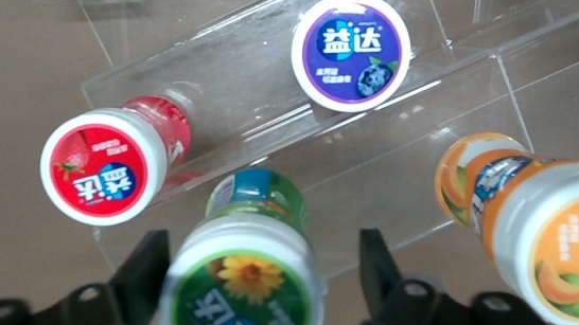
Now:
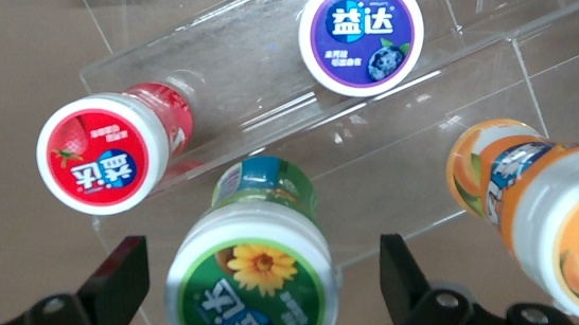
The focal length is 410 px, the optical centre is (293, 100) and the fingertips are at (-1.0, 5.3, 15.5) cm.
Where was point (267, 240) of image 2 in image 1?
[256, 251]
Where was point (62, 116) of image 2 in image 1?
[64, 131]
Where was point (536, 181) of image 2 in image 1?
[513, 195]
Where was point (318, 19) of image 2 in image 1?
[310, 38]
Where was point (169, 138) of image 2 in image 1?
[167, 150]
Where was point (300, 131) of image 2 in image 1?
[294, 144]
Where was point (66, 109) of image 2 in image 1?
[68, 124]
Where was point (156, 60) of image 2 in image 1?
[155, 74]
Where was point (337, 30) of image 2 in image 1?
[328, 48]
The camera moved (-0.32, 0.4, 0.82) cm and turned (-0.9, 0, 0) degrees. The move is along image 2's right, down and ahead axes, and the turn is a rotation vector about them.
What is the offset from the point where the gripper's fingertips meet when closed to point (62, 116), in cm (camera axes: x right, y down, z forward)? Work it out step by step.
In image 1: (64, 131)
Lens distortion: small
Without the rotation = (64, 131) rotated by (0.9, 0, 0) degrees = (64, 125)
Shift in y = 125 - 116 = 9 px, too small to triangulate
Depth by eye: about 17.8 cm
Right of the camera = (x - centre x) * depth / focal length = (62 - 293) * 17.8 / 410 = -10.0 cm
Down from the camera = (y - centre y) * depth / focal length = (116 - 100) * 17.8 / 410 = 0.7 cm
Offset = (right, down, depth) - fingertips = (-10.0, 0.7, 17.8) - (-1.0, 5.3, 15.5) = (-9.0, -4.6, 2.3) cm
Between the fingers? no
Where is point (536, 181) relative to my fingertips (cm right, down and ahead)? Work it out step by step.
In image 1: (513, 195)
Lens distortion: small
Without the rotation = (513, 195) rotated by (0.9, 0, 0) degrees = (512, 188)
Shift in x = 512 - 536 = -24 px
Pixels from centre = 512 - 293 = 219 px
Depth = (focal length * move right - pixels from centre * move ahead) / shift = (410 * (-0.32) - 219 * 0.82) / (-24) = (-131.2 - 179.58) / (-24) = -310.78 / (-24) = 12.9 cm
Right of the camera = (x - centre x) * depth / focal length = (536 - 293) * 12.9 / 410 = 7.6 cm
Down from the camera = (y - centre y) * depth / focal length = (181 - 100) * 12.9 / 410 = 2.5 cm
Offset = (right, down, depth) - fingertips = (7.6, 2.5, 12.9) - (-1.0, 5.3, 15.5) = (8.6, -2.8, -2.6) cm
Between the fingers? no
